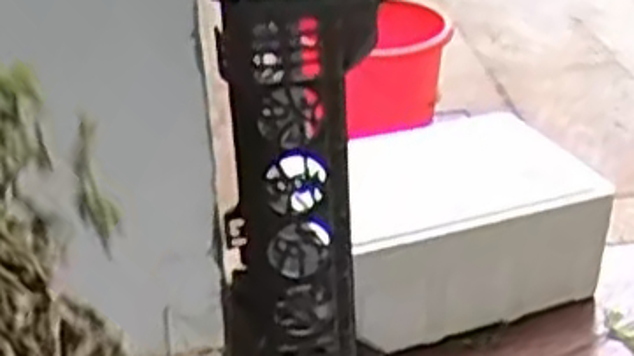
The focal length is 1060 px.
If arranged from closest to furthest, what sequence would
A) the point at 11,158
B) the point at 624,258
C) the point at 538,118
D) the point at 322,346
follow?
the point at 11,158 < the point at 322,346 < the point at 624,258 < the point at 538,118

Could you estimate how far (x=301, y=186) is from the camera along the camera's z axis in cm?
112.4

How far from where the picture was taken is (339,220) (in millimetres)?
1135

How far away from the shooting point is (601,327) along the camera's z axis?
135.2 cm

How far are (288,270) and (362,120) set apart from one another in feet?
2.561

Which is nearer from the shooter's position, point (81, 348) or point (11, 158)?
point (81, 348)

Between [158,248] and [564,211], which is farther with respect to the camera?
[564,211]

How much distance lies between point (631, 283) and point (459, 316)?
24.7 cm

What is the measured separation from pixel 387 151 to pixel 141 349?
39.1cm

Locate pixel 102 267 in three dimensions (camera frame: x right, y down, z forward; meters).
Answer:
(-0.218, 0.092, 1.109)

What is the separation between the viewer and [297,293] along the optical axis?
1167mm

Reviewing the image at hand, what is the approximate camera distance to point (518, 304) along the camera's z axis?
1.331m

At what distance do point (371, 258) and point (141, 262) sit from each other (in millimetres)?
305

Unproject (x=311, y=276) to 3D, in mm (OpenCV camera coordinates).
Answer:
(-5, 107, 1158)

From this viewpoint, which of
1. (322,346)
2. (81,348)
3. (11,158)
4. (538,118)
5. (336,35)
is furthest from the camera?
(538,118)

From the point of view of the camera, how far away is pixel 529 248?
1268 millimetres

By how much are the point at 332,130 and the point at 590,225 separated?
401mm

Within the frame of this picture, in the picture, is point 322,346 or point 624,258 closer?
point 322,346

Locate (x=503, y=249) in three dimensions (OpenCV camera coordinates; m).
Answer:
(0.223, 0.086, 1.264)

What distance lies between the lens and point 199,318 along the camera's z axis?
112.0cm

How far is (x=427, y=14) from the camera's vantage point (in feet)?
5.935

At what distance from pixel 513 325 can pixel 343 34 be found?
0.498m

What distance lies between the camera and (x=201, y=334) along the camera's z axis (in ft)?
3.740
